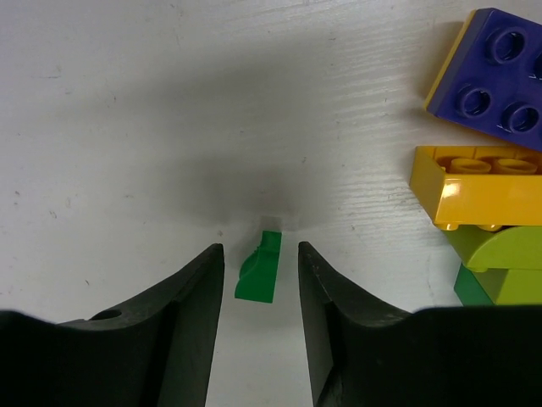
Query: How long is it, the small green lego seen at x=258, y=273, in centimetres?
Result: about 3.3 cm
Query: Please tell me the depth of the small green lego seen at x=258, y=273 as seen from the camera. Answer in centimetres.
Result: about 15.4 cm
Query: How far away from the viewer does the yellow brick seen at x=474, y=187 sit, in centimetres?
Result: about 11.1 cm
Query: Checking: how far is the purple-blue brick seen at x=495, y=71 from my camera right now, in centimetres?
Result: about 9.6 cm
